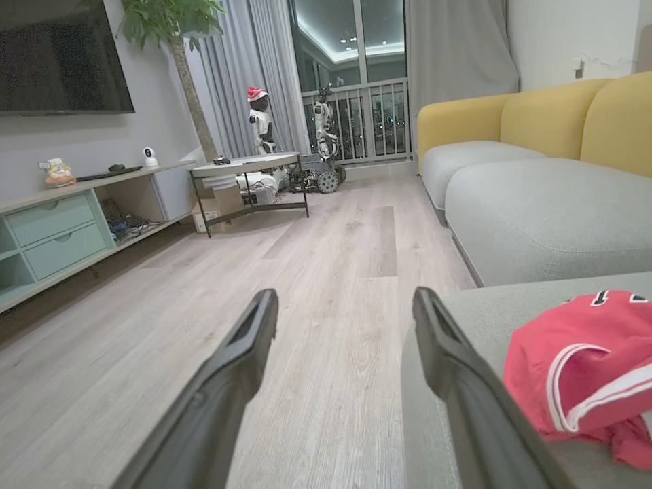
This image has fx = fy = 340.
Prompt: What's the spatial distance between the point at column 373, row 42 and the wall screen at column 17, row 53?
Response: That's roughly 310 cm.

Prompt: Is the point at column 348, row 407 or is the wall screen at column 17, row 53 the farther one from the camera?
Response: The wall screen at column 17, row 53 is further away.

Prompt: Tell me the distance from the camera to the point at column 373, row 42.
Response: Roughly 366 cm from the viewpoint.

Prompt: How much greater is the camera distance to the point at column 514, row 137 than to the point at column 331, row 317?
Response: 111 cm, approximately.

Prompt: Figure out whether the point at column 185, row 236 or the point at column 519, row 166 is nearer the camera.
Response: The point at column 519, row 166 is closer.

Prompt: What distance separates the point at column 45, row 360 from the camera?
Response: Roughly 123 cm from the viewpoint.

